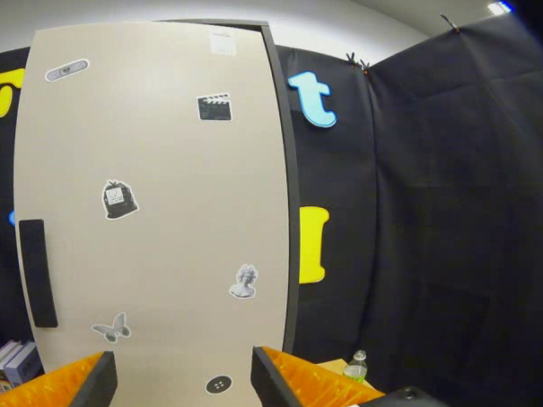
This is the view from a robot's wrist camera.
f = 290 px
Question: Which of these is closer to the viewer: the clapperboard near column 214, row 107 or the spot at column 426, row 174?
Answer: the clapperboard near column 214, row 107

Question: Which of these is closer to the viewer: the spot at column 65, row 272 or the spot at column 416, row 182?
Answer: the spot at column 65, row 272

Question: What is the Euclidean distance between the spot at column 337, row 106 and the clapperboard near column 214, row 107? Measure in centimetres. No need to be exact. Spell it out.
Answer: ninety-six centimetres

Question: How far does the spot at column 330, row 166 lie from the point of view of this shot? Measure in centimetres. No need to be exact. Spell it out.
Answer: one hundred fifteen centimetres

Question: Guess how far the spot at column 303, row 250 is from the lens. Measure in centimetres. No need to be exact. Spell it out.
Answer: one hundred nine centimetres

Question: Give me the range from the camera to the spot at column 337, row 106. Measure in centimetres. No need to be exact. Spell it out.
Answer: one hundred nineteen centimetres

